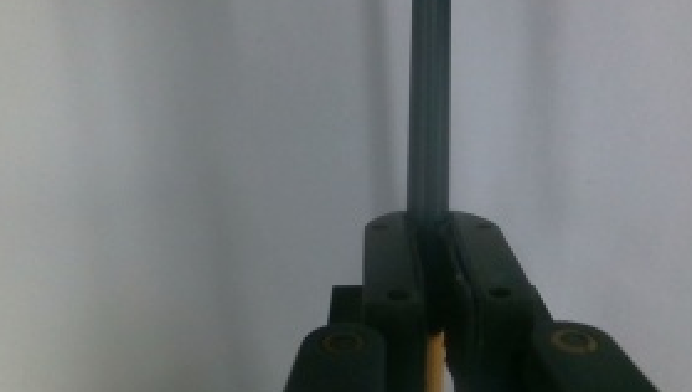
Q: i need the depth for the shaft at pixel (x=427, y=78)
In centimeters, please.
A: Approximately 9.5 centimeters.
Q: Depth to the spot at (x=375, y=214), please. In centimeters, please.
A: Roughly 15.0 centimeters from the viewpoint.
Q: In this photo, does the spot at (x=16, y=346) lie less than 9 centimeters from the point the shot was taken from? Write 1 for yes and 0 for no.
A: 0
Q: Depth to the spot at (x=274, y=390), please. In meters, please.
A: The depth is 0.154 meters.
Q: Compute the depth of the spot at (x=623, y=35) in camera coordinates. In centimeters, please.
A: Depth: 14.2 centimeters.
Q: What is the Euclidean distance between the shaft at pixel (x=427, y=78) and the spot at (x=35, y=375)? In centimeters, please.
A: I get 14.5 centimeters.
